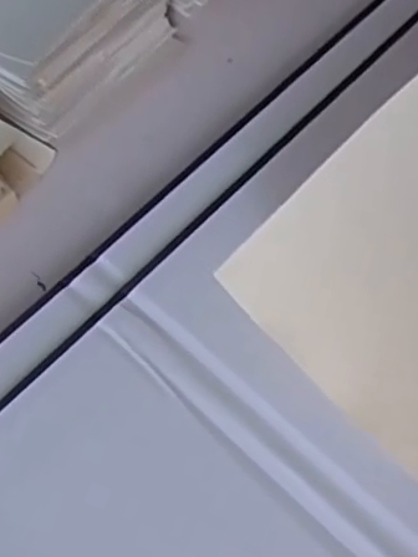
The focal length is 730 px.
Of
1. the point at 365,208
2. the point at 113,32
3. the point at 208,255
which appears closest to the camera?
the point at 365,208

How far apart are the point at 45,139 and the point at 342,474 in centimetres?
19.1

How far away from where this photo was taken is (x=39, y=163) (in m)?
0.323

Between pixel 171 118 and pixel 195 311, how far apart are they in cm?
11.1

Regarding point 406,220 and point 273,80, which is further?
point 273,80

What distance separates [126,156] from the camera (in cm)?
33.1

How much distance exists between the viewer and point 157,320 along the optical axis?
0.273 metres

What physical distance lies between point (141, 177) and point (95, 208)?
0.026 metres

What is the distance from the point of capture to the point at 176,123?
34.0cm

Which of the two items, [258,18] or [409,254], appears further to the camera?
[258,18]

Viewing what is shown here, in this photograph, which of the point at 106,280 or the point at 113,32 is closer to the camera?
the point at 106,280

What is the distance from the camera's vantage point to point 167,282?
27.9 centimetres

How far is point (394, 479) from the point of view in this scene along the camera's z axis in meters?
0.241

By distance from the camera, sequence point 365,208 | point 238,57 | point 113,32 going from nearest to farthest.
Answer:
point 365,208 < point 113,32 < point 238,57

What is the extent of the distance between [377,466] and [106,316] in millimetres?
110

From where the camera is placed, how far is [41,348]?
272mm

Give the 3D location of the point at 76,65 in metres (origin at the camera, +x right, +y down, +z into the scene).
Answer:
(-0.055, -0.089, 0.308)

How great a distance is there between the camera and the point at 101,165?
32.7cm

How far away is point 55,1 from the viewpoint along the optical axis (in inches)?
12.68

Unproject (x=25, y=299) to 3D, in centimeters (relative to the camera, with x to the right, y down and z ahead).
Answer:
(-7.4, 0.8, 29.9)

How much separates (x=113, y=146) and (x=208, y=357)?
118 mm

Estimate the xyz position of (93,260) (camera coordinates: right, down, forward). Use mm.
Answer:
(-45, -7, 289)

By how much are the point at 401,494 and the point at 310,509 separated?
1.18 inches
